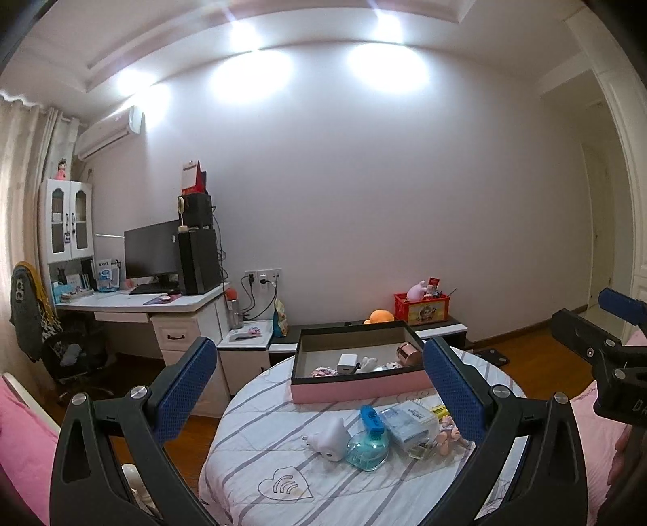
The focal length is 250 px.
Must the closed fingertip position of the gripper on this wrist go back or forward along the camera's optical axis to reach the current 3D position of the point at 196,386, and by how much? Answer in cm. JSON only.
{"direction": "back", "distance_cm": 4.6}

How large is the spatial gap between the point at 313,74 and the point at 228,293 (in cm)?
164.8

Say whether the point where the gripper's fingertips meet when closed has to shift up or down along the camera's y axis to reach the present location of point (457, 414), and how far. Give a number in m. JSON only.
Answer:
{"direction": "down", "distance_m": 0.019}

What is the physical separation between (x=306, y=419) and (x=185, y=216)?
128.3 centimetres

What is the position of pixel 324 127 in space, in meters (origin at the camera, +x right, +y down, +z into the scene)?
(0.049, -0.920, 1.477)

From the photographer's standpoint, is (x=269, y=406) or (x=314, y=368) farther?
(x=314, y=368)

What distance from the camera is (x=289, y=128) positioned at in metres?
1.479

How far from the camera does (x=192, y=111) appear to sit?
4.782ft

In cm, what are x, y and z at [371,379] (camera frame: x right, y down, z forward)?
(9.6, 20.0, 40.1)

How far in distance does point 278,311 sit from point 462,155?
66.51 inches

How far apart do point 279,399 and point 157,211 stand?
172.8 cm

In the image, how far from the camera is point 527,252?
61.57 inches

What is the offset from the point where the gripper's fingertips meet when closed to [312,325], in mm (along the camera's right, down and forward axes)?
(-28, 350, 1478)

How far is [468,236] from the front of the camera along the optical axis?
155.8 centimetres

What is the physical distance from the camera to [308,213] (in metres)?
1.548

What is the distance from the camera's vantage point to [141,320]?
3.565 feet

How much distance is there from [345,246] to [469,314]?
3.623ft

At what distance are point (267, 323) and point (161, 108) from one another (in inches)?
76.22

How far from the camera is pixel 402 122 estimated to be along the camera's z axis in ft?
4.798

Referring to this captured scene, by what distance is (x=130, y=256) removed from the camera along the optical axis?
4.696ft

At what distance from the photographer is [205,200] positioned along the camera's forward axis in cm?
135.7

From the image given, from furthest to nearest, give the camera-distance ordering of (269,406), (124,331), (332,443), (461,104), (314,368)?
(124,331) → (461,104) → (314,368) → (269,406) → (332,443)

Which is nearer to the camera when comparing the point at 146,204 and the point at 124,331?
the point at 146,204

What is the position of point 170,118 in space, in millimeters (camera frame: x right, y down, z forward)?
(-1155, -1165, 1464)

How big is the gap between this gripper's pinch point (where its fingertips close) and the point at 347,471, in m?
0.261

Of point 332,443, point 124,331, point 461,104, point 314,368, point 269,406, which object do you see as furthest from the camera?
point 124,331
